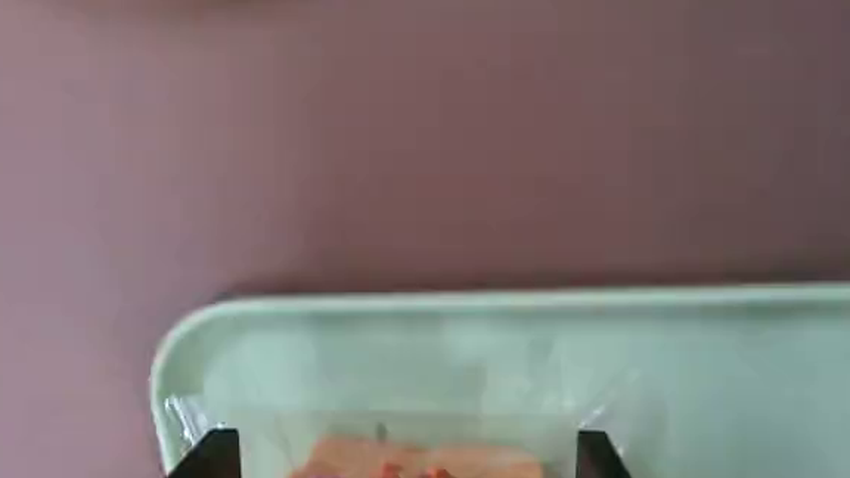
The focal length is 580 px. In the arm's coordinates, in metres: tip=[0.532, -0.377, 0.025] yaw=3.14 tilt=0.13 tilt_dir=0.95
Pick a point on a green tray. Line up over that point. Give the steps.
Green tray: at (756, 406)
Going straight down, the gripper lands at: (423, 396)
Gap right in the picture ≈ 0.100 m
Gap up in the picture ≈ 0.000 m
Picture right, in the arm's axes = (cos(yaw), sin(yaw)) = (cos(3.14), sin(3.14)) = (-1.000, 0.002)
Picture up, in the arm's axes = (-sin(yaw), cos(yaw)) = (-0.002, -1.000)
Move = gap right · picture right + gap up · picture up = 0.100 · (-1.000, 0.002) + 0.000 · (-0.002, -1.000) = (-0.100, 0.000) m
Target = tip + move = (0.532, -0.377) + (-0.100, 0.000) = (0.432, -0.377) m
Length of the move = √((-0.100)² + 0.000²) = 0.100 m
Already lined up (within 0.02 m)? 0.100 ≥ 0.02, so no
